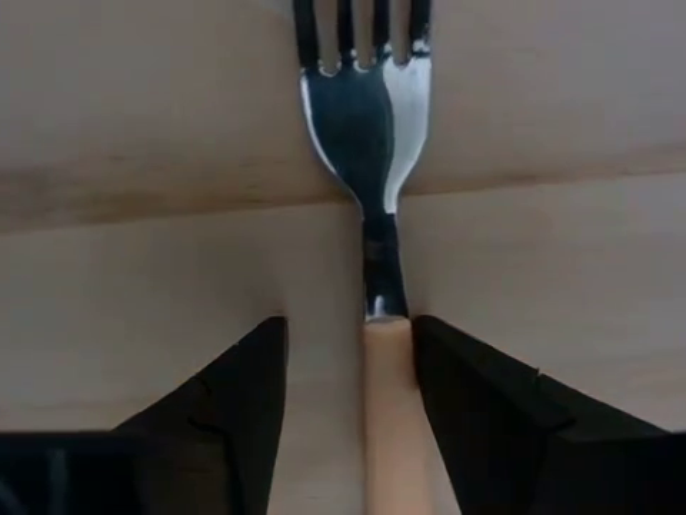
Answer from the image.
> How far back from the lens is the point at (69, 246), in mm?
92 millimeters.
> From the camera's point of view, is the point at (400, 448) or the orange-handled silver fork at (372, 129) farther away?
The point at (400, 448).
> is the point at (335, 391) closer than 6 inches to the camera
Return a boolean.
True
